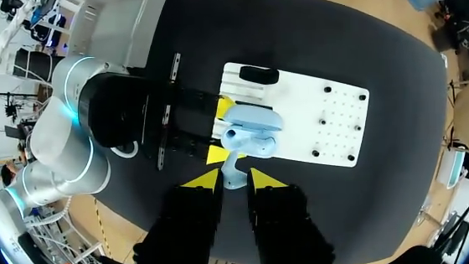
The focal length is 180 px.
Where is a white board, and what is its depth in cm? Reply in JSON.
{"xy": [322, 122], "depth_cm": 29.4}
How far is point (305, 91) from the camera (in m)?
0.308
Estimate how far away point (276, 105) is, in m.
0.315
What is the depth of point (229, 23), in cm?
33.7
